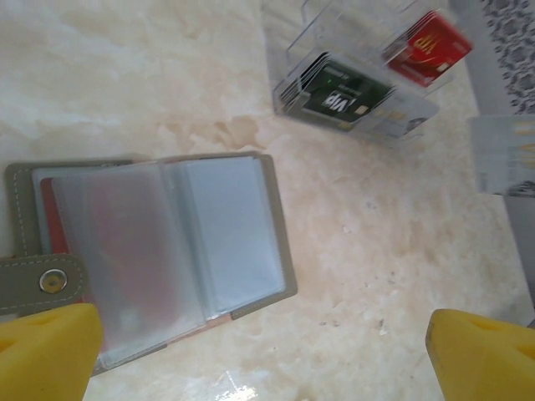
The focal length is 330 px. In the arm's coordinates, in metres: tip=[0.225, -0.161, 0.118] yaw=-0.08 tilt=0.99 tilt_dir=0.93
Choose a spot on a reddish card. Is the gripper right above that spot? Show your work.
Reddish card: pixel (52, 219)
Spot straight below the gripper: (142, 319)
Offset right in the image: about -0.048 m
Offset up in the image: about 0.043 m
Image right, in the arm's axes = (cos(yaw), sin(yaw)) = (cos(-0.08), sin(-0.08)) = (0.997, -0.080)
Image up, in the arm's axes = (-sin(yaw), cos(yaw)) = (0.080, 0.997)
Move = offset right * image right + offset up * image up = -0.048 * (0.997, -0.080) + 0.043 * (0.080, 0.997) = (-0.044, 0.047) m
New position = tip + move = (0.225, -0.161) + (-0.044, 0.047) = (0.181, -0.114) m
Distance to move = sqrt((-0.044)^2 + 0.047^2) = 0.064 m
Lined up (within 0.02 m)? 0.064 >= 0.02, so no
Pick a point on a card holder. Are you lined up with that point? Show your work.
Card holder: pixel (167, 251)
Spot straight below the gripper: (142, 319)
Offset right in the image: about 0.008 m
Offset up in the image: about 0.036 m
Image right, in the arm's axes = (cos(yaw), sin(yaw)) = (cos(-0.08), sin(-0.08)) = (0.997, -0.080)
Image up, in the arm's axes = (-sin(yaw), cos(yaw)) = (0.080, 0.997)
Move = offset right * image right + offset up * image up = 0.008 * (0.997, -0.080) + 0.036 * (0.080, 0.997) = (0.011, 0.035) m
New position = tip + move = (0.225, -0.161) + (0.011, 0.035) = (0.236, -0.126) m
Distance to move = sqrt(0.011^2 + 0.035^2) = 0.037 m
Lined up (within 0.02 m)? 0.037 >= 0.02, so no
